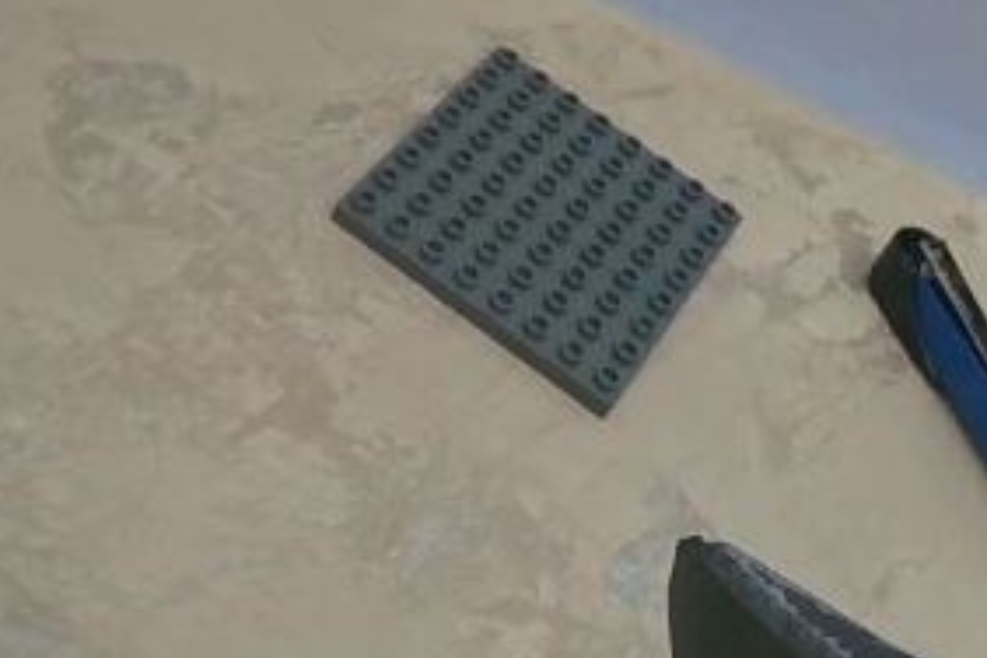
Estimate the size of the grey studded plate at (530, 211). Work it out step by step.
Real size ≈ 12.5 cm
Edge pixels: (417, 128), (674, 317)
Size in the image = sqrt((674 - 417)^2 + (317 - 128)^2) = 319 px
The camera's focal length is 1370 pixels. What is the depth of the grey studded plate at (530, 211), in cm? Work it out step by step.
Distance from the camera = focal length * real size / size in the image = 1370 * 12.5 / 319 = 53.7 cm
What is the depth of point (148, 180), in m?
0.506
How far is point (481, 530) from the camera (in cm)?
46.3
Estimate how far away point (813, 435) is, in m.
0.528
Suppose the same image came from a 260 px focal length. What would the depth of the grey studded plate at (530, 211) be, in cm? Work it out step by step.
Distance from the camera = focal length * real size / size in the image = 260 * 12.5 / 319 = 10.2 cm
